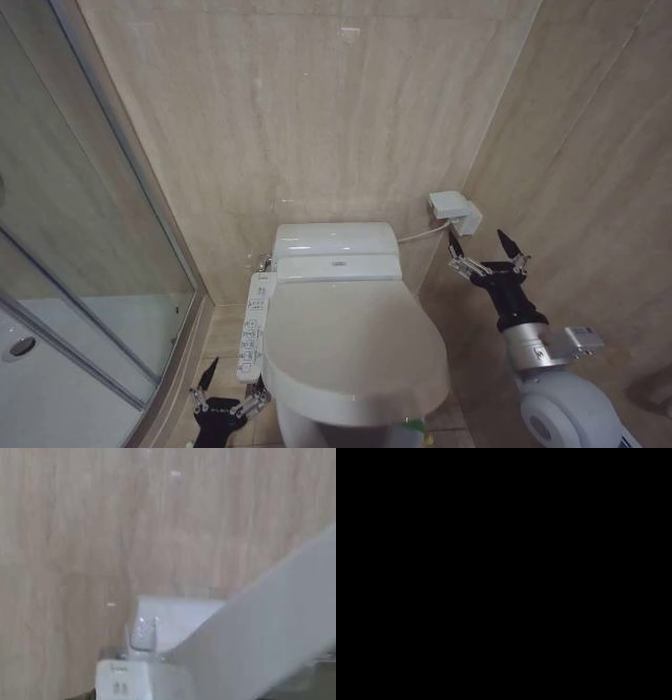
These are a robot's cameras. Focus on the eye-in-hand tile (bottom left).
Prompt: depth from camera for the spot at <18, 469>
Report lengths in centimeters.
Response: Roughly 67.5 cm

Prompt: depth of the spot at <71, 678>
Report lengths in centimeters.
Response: Roughly 73.3 cm

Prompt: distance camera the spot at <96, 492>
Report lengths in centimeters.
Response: Roughly 71.0 cm

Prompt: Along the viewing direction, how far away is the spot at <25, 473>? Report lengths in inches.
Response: Roughly 26.7 in

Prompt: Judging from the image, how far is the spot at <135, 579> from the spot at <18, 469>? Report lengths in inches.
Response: Roughly 12.5 in

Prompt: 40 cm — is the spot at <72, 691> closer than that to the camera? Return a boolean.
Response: False

